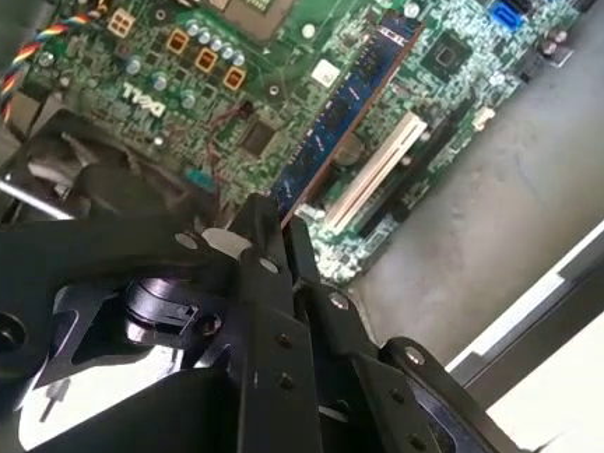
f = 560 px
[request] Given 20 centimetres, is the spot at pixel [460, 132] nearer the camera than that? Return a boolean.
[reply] false
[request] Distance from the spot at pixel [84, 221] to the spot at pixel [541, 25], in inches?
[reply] It comes to 12.1 inches.
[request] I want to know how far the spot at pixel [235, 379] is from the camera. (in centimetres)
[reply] Approximately 8.1 centimetres.
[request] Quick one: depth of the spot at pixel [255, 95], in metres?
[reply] 0.327 metres or so.
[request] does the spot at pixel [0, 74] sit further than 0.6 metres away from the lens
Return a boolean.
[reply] false
